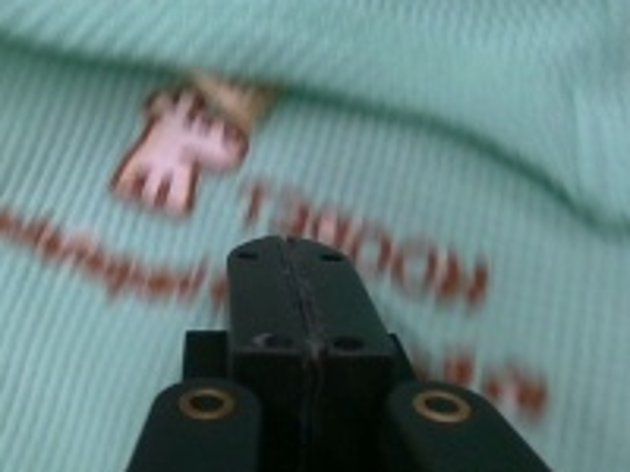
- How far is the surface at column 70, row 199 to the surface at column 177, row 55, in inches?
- 1.2 inches
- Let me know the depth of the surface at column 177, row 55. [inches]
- 4.4 inches
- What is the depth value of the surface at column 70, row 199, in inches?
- 4.0 inches
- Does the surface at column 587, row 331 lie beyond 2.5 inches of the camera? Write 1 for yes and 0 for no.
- 1
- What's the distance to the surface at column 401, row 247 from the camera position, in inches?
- 4.0 inches
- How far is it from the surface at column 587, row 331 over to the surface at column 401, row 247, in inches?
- 1.1 inches
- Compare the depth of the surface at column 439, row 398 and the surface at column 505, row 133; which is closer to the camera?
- The surface at column 439, row 398
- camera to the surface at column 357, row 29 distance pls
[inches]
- 4.7 inches
